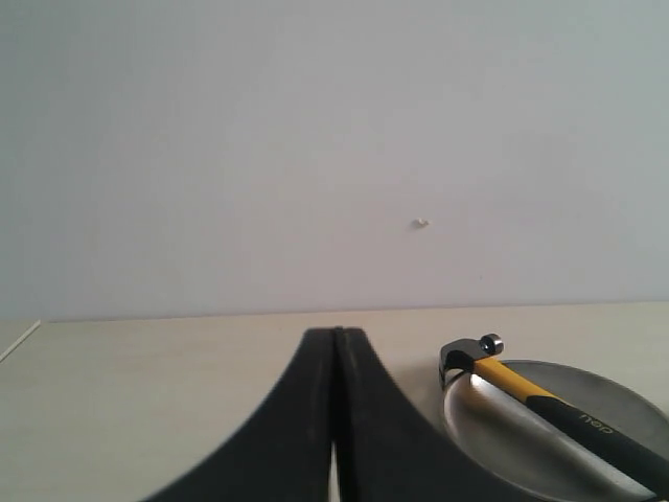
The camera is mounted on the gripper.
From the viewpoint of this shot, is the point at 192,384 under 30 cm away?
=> nope
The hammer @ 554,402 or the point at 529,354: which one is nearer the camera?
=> the hammer @ 554,402
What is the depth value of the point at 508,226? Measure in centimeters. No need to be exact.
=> 68 cm
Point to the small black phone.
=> No small black phone in view, so I can't say.
